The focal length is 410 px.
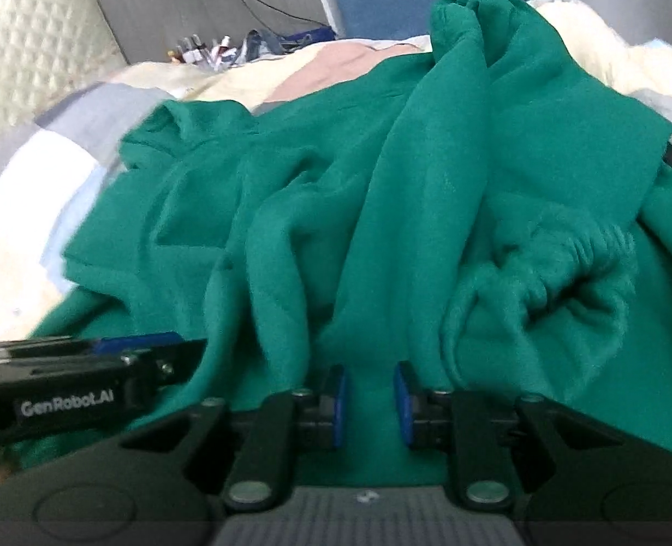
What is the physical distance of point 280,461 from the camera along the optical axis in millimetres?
64

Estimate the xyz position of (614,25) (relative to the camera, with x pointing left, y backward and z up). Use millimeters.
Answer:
(-1206, -1257, 1131)

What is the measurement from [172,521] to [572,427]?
0.248 feet

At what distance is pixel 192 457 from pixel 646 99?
0.337m

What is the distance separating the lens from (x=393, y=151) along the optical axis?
0.174 meters

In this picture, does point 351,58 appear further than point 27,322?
Yes

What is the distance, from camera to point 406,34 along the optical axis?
101.1cm

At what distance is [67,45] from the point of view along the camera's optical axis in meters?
0.730

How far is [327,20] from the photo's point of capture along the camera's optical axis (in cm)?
107.9

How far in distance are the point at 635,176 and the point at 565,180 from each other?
3.7 centimetres

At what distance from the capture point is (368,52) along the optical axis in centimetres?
52.9

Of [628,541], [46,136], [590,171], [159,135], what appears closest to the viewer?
[628,541]

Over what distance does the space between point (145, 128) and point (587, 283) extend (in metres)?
0.421

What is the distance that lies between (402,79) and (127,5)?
109.3 centimetres

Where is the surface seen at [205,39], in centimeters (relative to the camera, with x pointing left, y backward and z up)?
(47.3, -121.7, 81.9)

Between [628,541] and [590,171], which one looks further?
[590,171]

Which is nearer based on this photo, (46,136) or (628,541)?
(628,541)

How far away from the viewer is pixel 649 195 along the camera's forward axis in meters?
0.148

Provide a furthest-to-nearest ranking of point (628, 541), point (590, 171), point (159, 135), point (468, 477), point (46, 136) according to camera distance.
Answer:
point (46, 136) → point (159, 135) → point (590, 171) → point (468, 477) → point (628, 541)

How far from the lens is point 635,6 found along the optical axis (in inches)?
44.36

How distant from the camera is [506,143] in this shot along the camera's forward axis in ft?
0.648

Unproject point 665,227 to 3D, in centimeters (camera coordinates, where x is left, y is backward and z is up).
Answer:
(-14.3, -13.5, 2.1)

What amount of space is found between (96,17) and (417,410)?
3.903 ft
